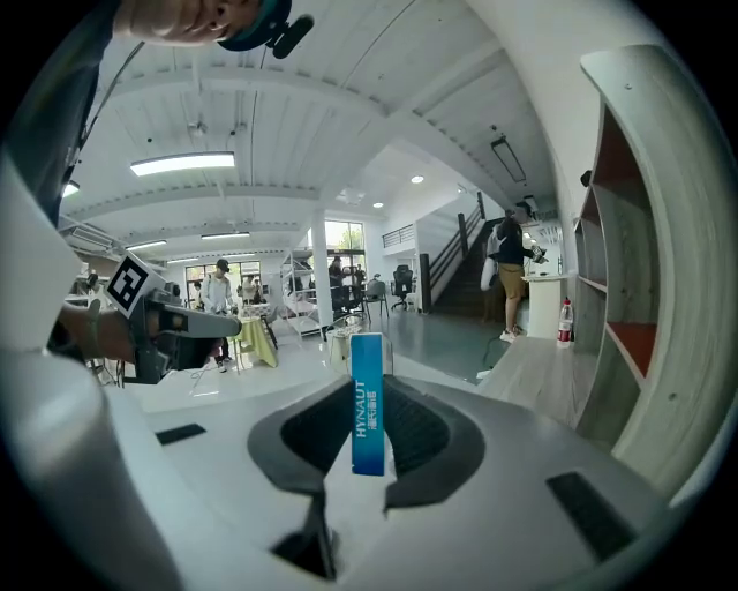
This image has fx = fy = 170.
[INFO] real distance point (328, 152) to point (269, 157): 2.6 ft.
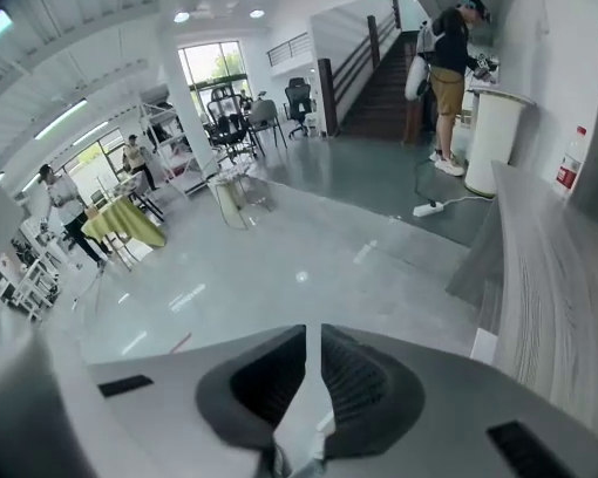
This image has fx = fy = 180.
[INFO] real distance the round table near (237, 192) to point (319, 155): 3.5 ft.
